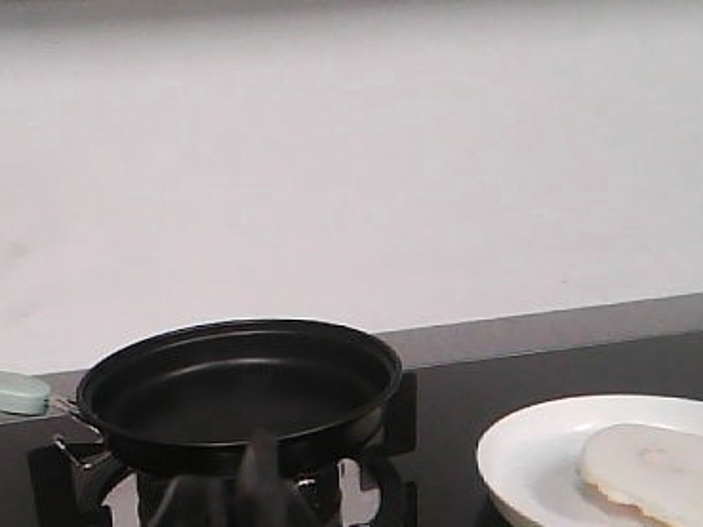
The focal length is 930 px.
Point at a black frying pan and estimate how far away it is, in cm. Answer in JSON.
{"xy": [176, 402], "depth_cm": 52.3}
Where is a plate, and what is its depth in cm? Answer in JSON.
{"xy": [528, 451], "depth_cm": 53.0}
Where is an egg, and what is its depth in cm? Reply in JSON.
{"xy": [702, 487], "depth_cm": 45.0}
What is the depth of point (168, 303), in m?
0.758
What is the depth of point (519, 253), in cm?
80.0
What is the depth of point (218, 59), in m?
0.696
